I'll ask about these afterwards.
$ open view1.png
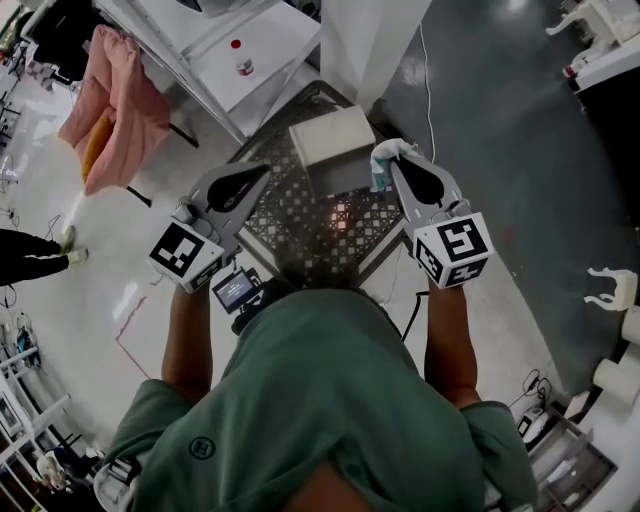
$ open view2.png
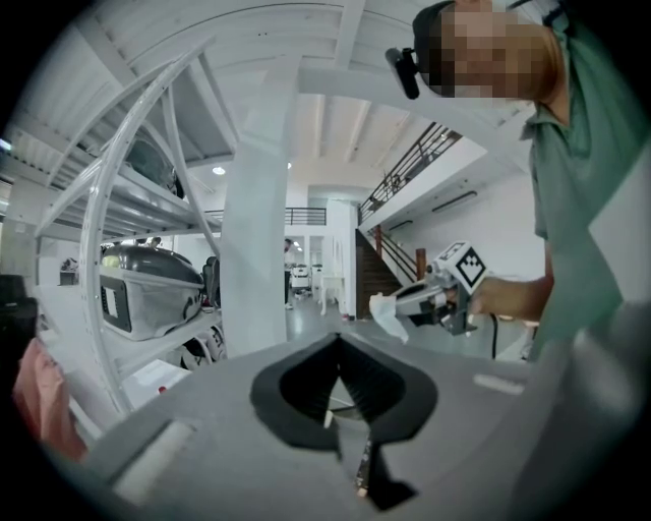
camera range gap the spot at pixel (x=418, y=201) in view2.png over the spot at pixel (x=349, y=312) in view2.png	0.49 m.
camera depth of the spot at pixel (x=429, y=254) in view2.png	4.07 m.
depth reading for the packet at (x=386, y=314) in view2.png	0.23 m.
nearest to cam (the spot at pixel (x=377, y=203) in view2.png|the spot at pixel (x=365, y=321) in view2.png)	The spot at pixel (x=365, y=321) in view2.png.
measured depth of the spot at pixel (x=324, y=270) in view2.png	4.93 m.
